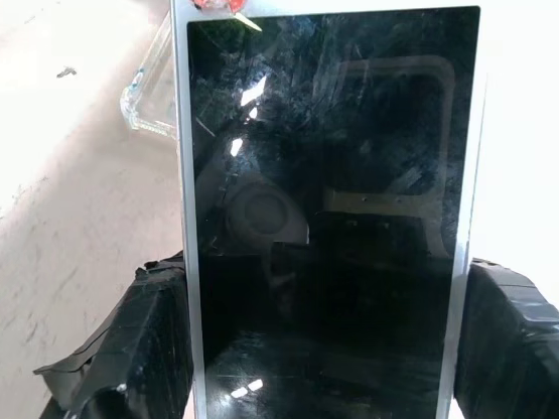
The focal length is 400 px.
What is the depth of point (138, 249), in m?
0.13
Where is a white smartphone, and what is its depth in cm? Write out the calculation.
Location: (331, 107)
Edges: (184, 233), (468, 233)
Span in the image = 468 - 184 = 284 px
Real span ≈ 5.2 cm
Depth = focal length × real span / span in the image = 400 × 5.2 / 284 = 7.3 cm
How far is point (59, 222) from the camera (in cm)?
13.2
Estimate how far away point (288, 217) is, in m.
0.07
